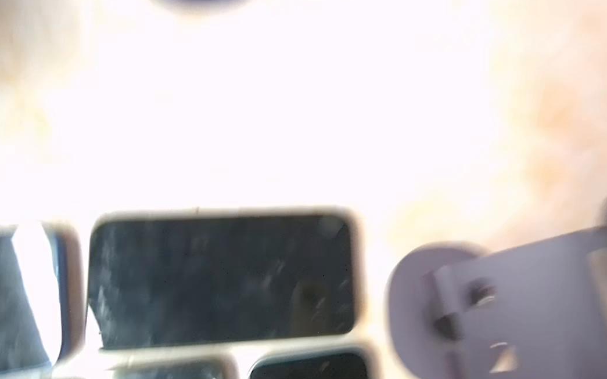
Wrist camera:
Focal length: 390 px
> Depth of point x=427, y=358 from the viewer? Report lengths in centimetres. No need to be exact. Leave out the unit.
23
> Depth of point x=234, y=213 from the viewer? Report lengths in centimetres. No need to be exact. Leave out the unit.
25
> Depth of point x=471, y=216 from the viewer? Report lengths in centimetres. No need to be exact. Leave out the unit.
25
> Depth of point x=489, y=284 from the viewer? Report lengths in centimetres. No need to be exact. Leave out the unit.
17
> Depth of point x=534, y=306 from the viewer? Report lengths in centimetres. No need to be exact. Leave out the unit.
15
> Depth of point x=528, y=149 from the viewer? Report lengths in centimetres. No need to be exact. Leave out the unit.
26
